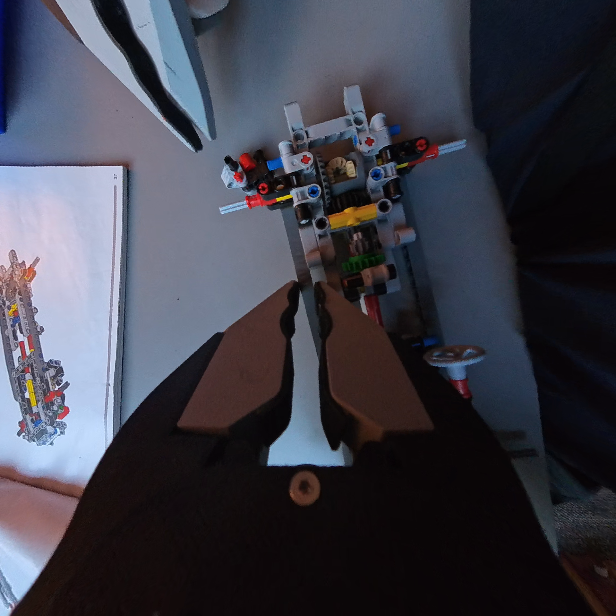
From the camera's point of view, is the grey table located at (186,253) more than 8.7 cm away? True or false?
true
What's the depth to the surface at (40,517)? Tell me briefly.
From where the picture was taken, the surface at (40,517) is about 19.2 cm away.
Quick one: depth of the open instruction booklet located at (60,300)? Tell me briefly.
The open instruction booklet located at (60,300) appears at a camera distance of 20.1 cm.
